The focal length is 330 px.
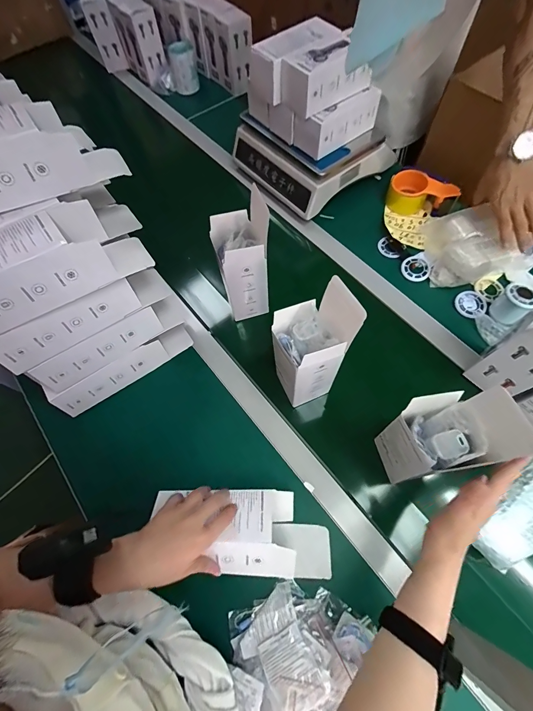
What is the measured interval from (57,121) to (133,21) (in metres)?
0.692

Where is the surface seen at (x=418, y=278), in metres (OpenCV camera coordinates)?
(0.307, -0.155, 0.659)

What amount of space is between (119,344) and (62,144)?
271 mm

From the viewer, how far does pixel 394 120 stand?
77.3 centimetres

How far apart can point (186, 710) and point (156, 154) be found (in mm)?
1690

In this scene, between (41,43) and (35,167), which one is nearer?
(35,167)

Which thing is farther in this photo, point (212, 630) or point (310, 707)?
point (212, 630)

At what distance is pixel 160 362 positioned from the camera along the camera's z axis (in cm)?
60.6

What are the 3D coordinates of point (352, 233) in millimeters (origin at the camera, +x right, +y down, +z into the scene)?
(191, -271, 724)

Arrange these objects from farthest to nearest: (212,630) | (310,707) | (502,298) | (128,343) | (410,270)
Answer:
(410,270) → (502,298) → (128,343) → (212,630) → (310,707)

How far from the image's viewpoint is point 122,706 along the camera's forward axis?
21.2cm

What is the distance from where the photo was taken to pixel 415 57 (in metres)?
0.689

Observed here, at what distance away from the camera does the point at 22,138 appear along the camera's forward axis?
36.0cm

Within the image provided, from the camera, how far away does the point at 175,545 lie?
13.94 inches

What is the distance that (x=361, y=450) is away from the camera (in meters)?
0.771

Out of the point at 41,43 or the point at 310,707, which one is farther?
the point at 41,43

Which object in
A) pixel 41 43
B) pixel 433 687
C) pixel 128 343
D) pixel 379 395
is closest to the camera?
pixel 433 687

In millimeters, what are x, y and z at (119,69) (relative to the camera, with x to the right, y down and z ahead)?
(-468, -911, 1039)

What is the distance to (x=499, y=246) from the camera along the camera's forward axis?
0.618 metres

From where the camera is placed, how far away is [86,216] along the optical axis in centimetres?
43.8

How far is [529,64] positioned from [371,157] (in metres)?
0.272

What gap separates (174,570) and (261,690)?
198mm

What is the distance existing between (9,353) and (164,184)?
143.5cm
